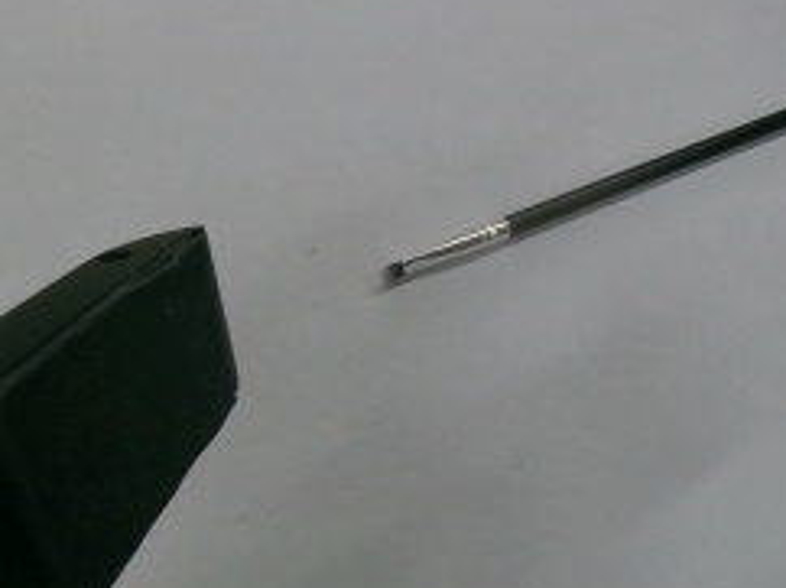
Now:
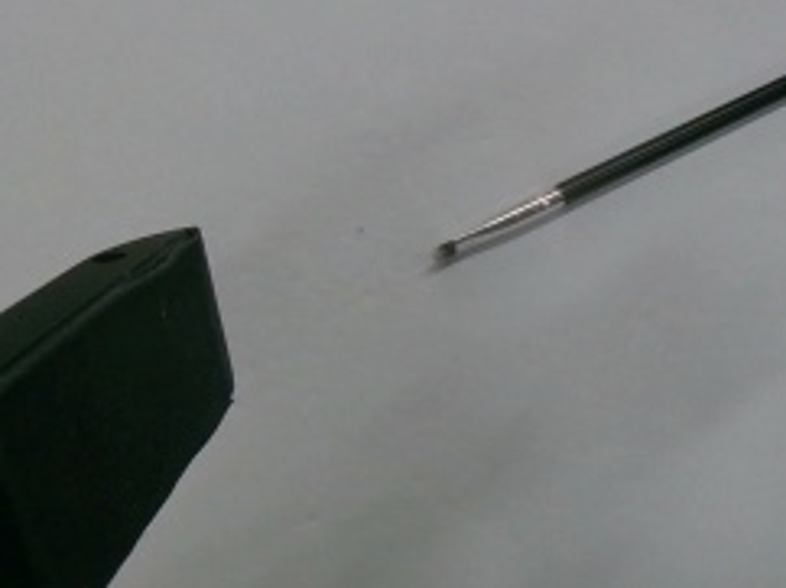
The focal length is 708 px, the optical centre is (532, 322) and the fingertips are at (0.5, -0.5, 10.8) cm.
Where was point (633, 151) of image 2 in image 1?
[579, 190]
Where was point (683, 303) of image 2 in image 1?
[623, 332]
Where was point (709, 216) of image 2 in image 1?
[649, 253]
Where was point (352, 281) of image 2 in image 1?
[301, 295]
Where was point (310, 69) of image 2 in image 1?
[277, 101]
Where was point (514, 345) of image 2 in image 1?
[456, 363]
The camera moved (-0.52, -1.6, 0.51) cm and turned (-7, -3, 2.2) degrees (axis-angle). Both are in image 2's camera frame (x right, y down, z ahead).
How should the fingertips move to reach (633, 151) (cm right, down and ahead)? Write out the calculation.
Same point in image 1: (579, 190)
Lens distortion: small
Without the rotation = (579, 190) rotated by (7, 3, -2.2) degrees = (612, 95)
Disparity in y = 95 - 151 = -56 px
Pixels from centre = 95 - 322 = -227 px
Depth = (focal length × move down - pixels from centre × move ahead) / disparity = (708 × (-1.6) - (-227) × 0.51) / (-56) = (-1132.8 - (-115.77)) / (-56) = -1017.03 / (-56) = 18.2 cm
Right of the camera = (x - centre x) × depth / focal length = (633 - 532) × 18.2 / 708 = 2.6 cm
Down from the camera = (y - centre y) × depth / focal length = (151 - 322) × 18.2 / 708 = -4.4 cm
Offset = (right, down, depth) - fingertips = (2.6, -4.4, 18.2) - (0.5, -0.5, 10.8) = (2.1, -3.9, 7.4) cm
If I closed now, would that point be between the fingertips? no
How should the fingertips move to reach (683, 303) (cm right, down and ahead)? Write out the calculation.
Same point in image 1: (623, 332)
Lens distortion: small
Without the rotation = (623, 332) rotated by (7, 3, -2.2) degrees = (660, 241)
Disparity in y = 241 - 303 = -62 px
Pixels from centre = 241 - 322 = -81 px
Depth = (focal length × move down - pixels from centre × move ahead) / disparity = (708 × (-1.6) - (-81) × 0.51) / (-62) = (-1132.8 - (-41.31)) / (-62) = -1091.49 / (-62) = 17.6 cm
Right of the camera = (x - centre x) × depth / focal length = (683 - 532) × 17.6 / 708 = 3.8 cm
Down from the camera = (y - centre y) × depth / focal length = (303 - 322) × 17.6 / 708 = -0.5 cm
Offset = (right, down, depth) - fingertips = (3.8, -0.5, 17.6) - (0.5, -0.5, 10.8) = (3.3, 0.0, 6.8) cm
If I closed now, would that point be between the fingertips? no
